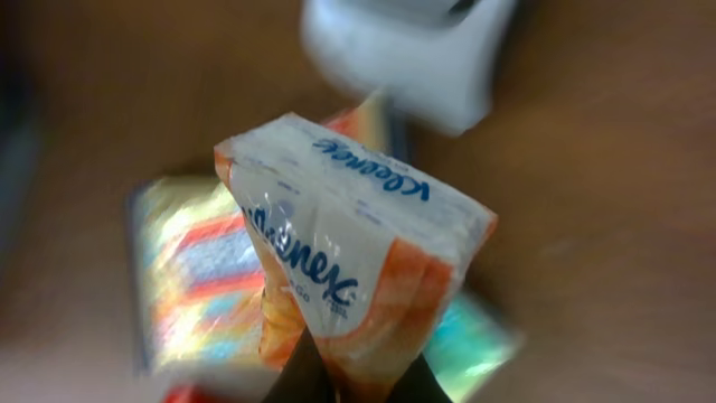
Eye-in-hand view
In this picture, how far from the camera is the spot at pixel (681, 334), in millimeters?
147 millimeters

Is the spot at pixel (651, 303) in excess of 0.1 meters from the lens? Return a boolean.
true

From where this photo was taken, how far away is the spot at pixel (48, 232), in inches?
14.8 inches

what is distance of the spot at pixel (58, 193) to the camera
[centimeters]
37.1 centimeters

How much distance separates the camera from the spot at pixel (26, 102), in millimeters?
389 millimeters

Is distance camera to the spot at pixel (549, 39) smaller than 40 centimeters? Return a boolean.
true

